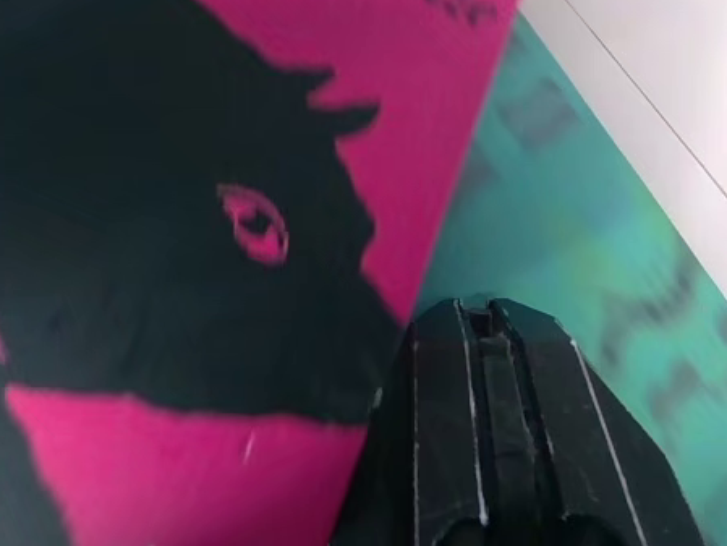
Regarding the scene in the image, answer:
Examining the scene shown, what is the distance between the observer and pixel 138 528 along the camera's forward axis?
64 millimetres

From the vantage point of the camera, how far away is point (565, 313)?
9.9 centimetres

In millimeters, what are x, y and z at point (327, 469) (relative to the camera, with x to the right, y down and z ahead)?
(-3, 19, 61)

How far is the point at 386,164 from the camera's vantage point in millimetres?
70

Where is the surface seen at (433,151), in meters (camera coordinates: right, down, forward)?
(0.008, -0.014, 0.072)

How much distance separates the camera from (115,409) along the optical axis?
0.06m

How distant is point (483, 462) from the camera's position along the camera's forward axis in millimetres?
60

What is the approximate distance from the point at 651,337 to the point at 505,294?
34 millimetres

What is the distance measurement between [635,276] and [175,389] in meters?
0.09

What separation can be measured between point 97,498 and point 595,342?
0.240 ft

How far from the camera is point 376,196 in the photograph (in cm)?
6.9

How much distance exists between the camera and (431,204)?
0.236 ft

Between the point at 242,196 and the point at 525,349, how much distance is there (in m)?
0.04

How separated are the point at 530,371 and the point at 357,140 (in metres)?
0.03

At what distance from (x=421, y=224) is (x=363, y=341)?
0.01m

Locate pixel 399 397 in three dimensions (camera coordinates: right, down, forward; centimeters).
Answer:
(0.4, 1.3, 6.6)

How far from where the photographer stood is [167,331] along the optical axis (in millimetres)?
62

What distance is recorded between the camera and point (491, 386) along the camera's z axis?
67 mm
